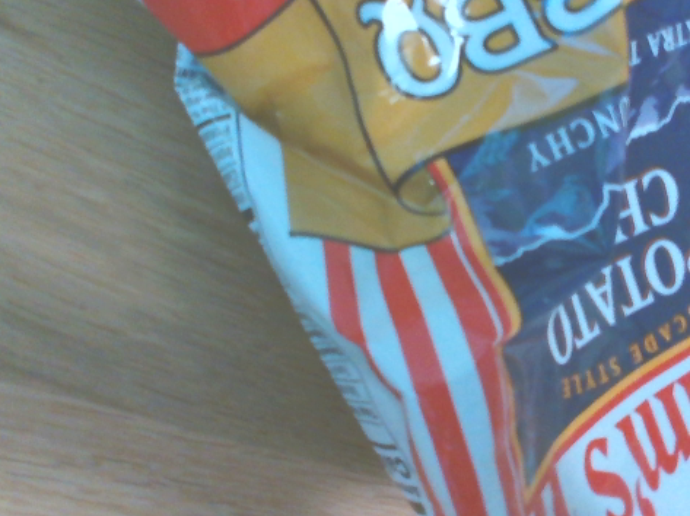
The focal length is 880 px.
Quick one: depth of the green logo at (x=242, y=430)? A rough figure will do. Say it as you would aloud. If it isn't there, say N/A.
N/A
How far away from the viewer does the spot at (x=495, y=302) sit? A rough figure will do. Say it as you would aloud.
One hundred twenty-eight millimetres.
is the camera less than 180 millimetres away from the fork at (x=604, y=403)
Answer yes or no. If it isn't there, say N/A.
N/A
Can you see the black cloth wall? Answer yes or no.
No.
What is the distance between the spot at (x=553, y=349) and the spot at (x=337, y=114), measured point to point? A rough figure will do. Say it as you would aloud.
Fifty-one millimetres.
